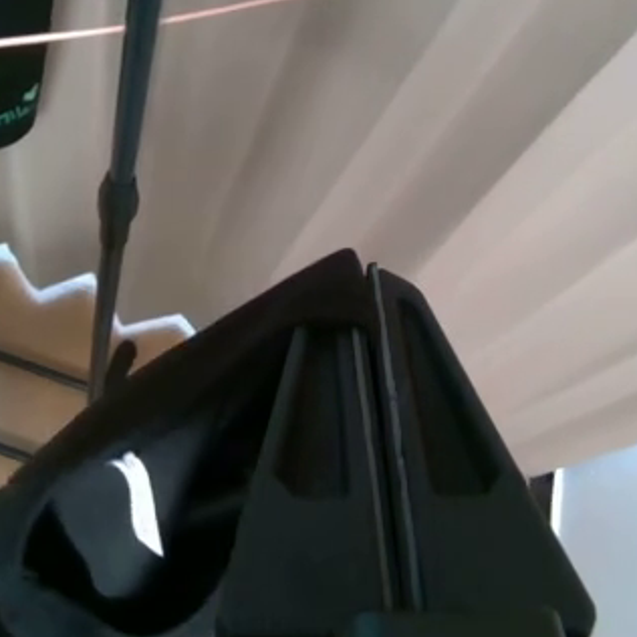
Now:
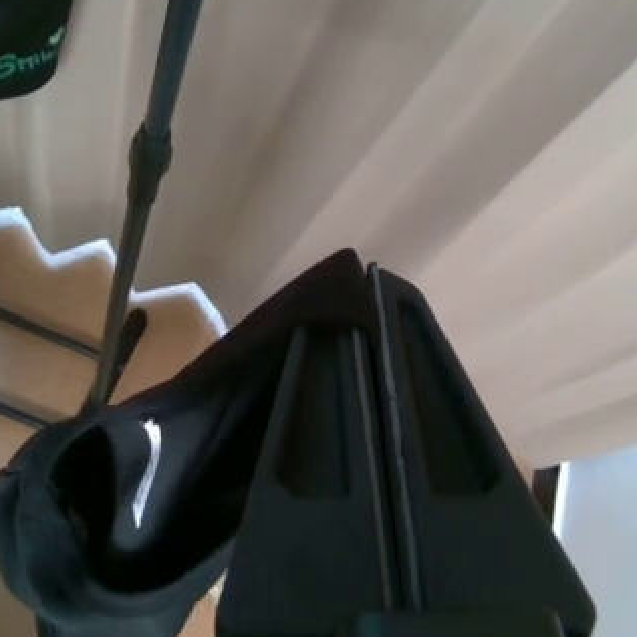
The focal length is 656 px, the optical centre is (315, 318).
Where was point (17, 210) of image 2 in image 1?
[3, 247]
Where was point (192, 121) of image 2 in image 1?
[166, 158]
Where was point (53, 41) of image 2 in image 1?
[28, 96]
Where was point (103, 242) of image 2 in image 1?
[90, 277]
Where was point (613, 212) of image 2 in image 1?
[580, 228]
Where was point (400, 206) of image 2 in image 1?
[374, 230]
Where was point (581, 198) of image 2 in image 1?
[547, 216]
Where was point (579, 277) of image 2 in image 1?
[552, 291]
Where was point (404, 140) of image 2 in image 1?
[372, 167]
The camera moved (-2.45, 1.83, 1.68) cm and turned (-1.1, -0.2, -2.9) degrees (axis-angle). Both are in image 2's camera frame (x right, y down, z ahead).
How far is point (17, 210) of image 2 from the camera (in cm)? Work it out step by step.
In image 1: (3, 247)
Lens distortion: small
Without the rotation = (3, 247) rotated by (1.1, 0.2, 2.9) degrees = (9, 219)
Shift in y = 219 - 210 = 9 px, too small to triangulate
Estimated depth ≈ 129.9 cm
